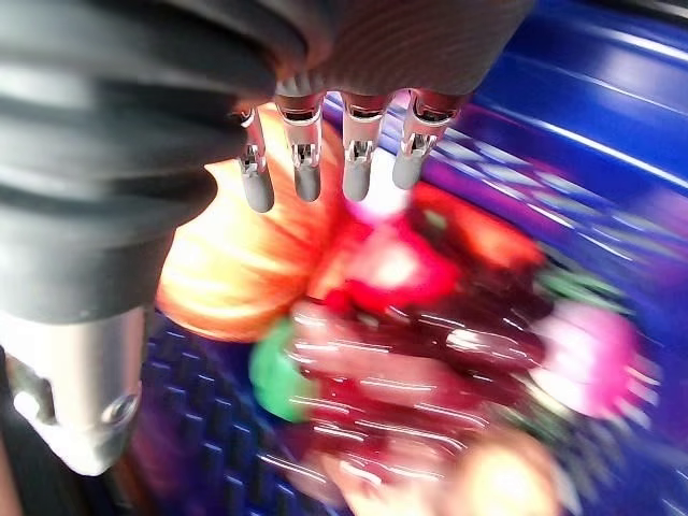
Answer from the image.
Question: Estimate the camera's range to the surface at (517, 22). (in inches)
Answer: 2.9 inches.

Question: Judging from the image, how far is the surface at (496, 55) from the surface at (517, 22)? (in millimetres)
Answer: 10 millimetres.

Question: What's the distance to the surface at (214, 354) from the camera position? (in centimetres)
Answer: 33.9 centimetres.

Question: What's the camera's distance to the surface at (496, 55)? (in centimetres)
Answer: 8.3 centimetres.

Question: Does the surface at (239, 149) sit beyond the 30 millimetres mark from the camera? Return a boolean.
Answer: True

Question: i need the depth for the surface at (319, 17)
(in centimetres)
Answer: 5.7 centimetres.

